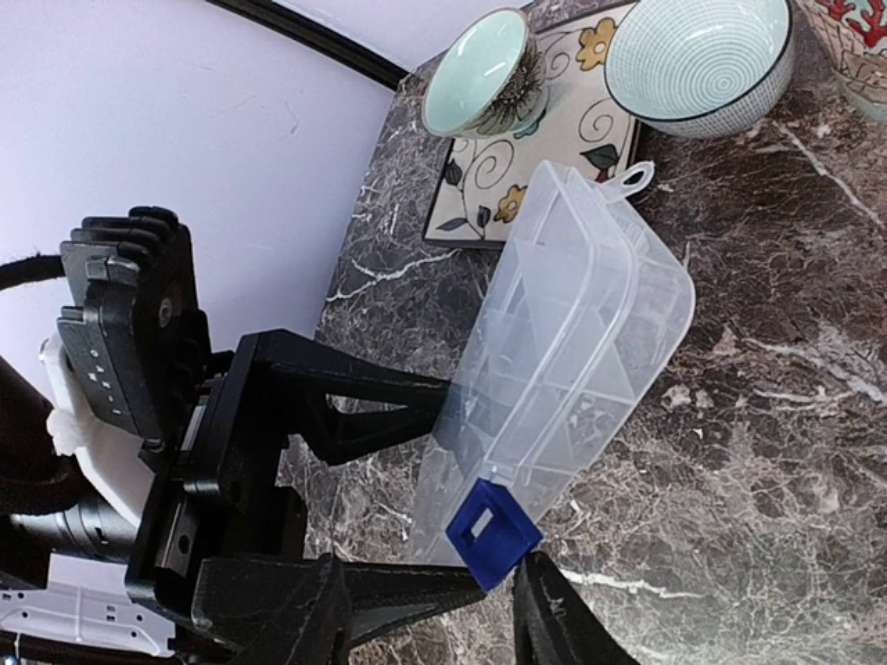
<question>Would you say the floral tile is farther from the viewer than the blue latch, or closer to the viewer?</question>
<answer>Farther</answer>
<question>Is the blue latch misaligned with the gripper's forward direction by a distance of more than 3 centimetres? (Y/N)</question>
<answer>N</answer>
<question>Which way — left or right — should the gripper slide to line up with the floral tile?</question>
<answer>Right</answer>
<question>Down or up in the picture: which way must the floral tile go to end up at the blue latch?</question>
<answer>Down</answer>
